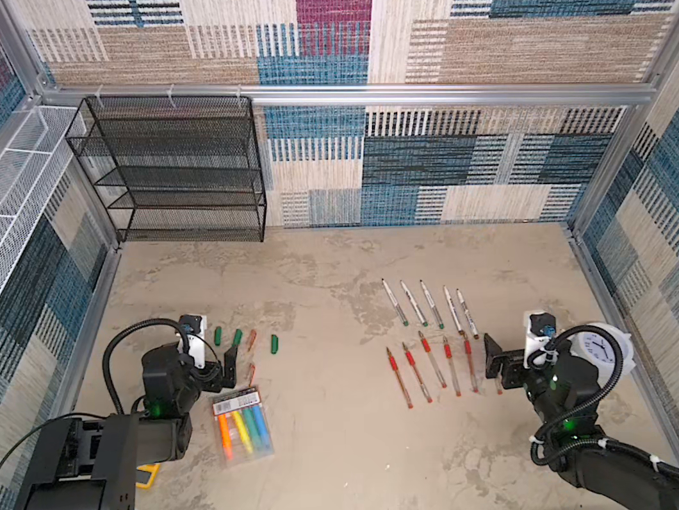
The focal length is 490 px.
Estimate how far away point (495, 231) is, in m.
1.222
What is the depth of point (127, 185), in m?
1.118
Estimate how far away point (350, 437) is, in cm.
89.2
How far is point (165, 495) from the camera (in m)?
0.838
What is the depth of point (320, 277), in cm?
113.5
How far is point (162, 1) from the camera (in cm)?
82.9
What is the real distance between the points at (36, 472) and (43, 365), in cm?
56.9
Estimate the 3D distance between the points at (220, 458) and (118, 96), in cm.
70.2
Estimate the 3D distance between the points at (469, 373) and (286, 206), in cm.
58.2
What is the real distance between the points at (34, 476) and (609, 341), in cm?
70.4
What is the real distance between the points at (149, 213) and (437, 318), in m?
0.741
